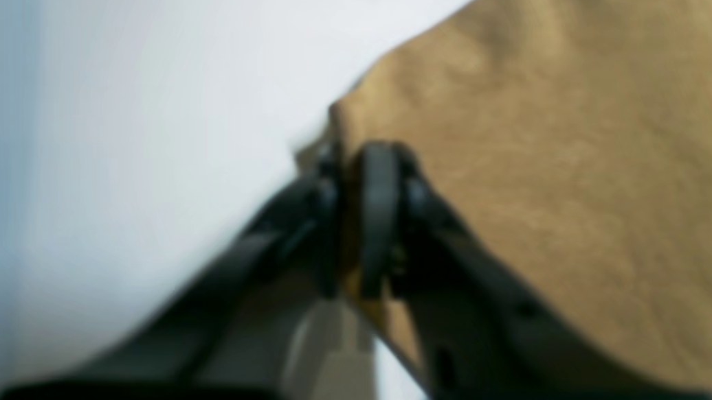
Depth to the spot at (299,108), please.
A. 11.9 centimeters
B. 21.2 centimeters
A. 11.9 centimeters
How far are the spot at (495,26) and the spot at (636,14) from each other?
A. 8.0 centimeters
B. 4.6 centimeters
B. 4.6 centimeters
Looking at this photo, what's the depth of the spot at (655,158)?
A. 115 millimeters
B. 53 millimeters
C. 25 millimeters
A. 115 millimeters
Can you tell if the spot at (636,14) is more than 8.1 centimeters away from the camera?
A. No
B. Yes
B. Yes
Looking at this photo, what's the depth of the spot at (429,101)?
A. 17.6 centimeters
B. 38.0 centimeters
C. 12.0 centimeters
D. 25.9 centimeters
C. 12.0 centimeters
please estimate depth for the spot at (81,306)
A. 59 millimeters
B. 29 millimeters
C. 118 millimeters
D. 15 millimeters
C. 118 millimeters
